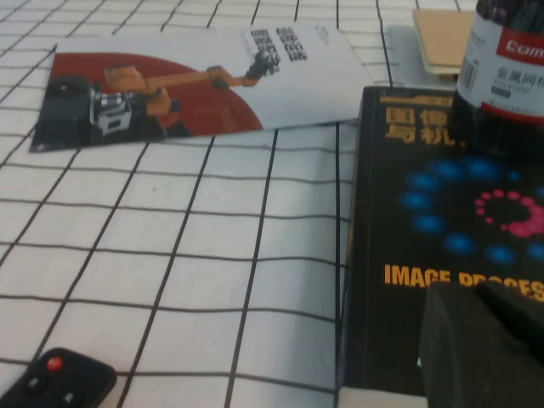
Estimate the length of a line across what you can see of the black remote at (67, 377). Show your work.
Real size ~ 4.1 cm
Edges: (19, 377), (116, 377)
Size in the image = 116 - 19 = 97 px
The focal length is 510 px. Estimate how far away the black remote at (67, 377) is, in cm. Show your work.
Distance from the camera = focal length * real size / size in the image = 510 * 4.1 / 97 = 21.6 cm
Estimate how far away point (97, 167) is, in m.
0.359
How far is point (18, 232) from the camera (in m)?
0.309
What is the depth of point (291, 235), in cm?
30.4
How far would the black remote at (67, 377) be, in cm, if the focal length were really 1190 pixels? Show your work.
Distance from the camera = focal length * real size / size in the image = 1190 * 4.1 / 97 = 50.3 cm
